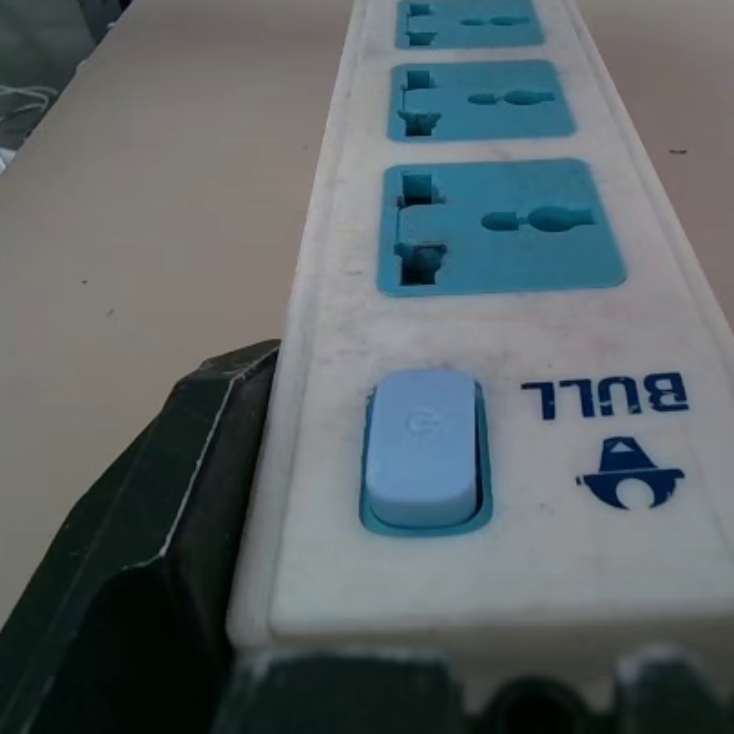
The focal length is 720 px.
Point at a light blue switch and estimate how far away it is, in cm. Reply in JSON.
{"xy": [423, 424], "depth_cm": 7.1}
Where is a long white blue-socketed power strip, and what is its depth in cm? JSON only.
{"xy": [528, 472], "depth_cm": 7.1}
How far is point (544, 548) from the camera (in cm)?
6.5
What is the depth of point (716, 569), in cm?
6.3
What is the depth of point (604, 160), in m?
0.115
